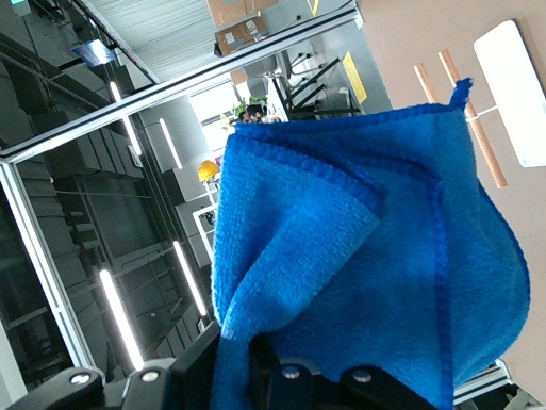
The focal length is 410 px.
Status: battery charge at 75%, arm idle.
1. Looking at this photo, would you say the spot at pixel (501, 94) is nearer to the camera than the cloth at (366, 253)? Return a boolean.
false
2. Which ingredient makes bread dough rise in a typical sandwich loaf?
Yeast.
3. What distance is the spot at pixel (249, 143) from the camera at, in centimetres? A rough figure will do.
It's 14 cm away.
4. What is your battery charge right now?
75%
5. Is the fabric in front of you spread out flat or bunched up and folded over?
Bunched up and folded over.
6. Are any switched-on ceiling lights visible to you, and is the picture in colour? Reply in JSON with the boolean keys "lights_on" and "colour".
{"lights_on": true, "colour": true}
7. depth of the spot at pixel (543, 246)
Use centimetres. A rough figure will do.
81 cm, roughly.
8. Taking depth into account, what's the distance between the spot at pixel (254, 294) and the cloth at (366, 253), in centimetres? A rough figure will do.
Straight line: 5 cm.
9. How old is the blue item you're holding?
Can't tell from the photo.
